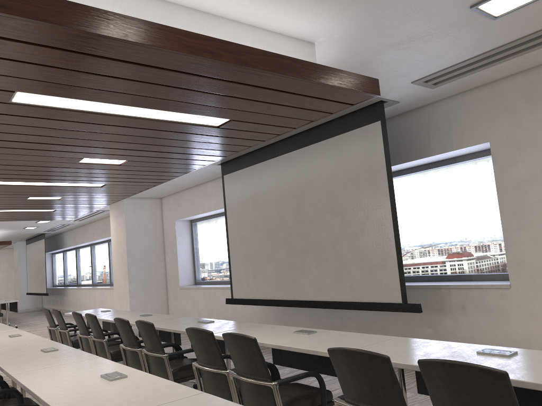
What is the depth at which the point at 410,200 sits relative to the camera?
19.5 feet

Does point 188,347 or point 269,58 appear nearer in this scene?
point 269,58

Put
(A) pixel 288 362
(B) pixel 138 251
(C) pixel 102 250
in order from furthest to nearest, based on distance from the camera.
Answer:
(C) pixel 102 250 > (B) pixel 138 251 > (A) pixel 288 362

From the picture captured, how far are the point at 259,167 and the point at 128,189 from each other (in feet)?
5.97

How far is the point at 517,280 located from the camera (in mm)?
4506

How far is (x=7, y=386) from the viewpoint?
3.66 metres

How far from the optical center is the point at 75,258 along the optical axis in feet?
57.2

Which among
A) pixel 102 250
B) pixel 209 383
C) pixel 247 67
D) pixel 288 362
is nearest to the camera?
pixel 247 67

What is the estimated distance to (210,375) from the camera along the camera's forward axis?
338 cm

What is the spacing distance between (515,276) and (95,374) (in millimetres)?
3823

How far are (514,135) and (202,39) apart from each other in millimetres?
3412

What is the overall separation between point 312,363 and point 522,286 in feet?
7.32

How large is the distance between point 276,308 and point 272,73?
5.23 m

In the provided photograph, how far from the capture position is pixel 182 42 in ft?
7.84

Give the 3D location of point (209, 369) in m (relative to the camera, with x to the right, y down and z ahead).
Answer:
(-0.43, 1.18, 3.33)

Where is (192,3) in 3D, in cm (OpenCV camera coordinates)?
(-47, -119, 280)

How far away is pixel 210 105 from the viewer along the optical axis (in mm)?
3237

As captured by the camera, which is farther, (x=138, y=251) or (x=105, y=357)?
(x=138, y=251)

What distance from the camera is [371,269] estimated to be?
510cm

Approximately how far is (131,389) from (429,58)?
3365 mm

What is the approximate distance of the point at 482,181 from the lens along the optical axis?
522 centimetres

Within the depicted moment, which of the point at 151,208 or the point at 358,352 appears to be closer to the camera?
the point at 358,352

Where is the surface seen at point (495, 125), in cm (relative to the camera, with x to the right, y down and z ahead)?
(223, -77, 468)
